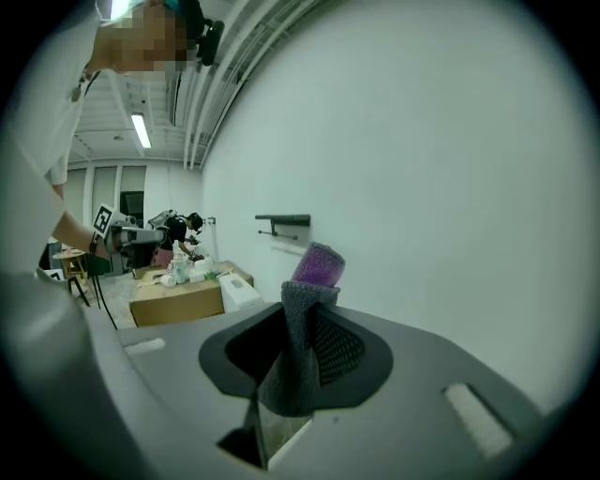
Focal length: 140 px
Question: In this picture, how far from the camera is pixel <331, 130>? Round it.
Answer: I'd say 45 cm.

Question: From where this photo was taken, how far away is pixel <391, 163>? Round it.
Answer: 32 cm, roughly.

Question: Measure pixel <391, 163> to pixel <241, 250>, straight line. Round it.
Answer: ~117 cm

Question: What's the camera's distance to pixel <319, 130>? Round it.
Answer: About 49 cm.

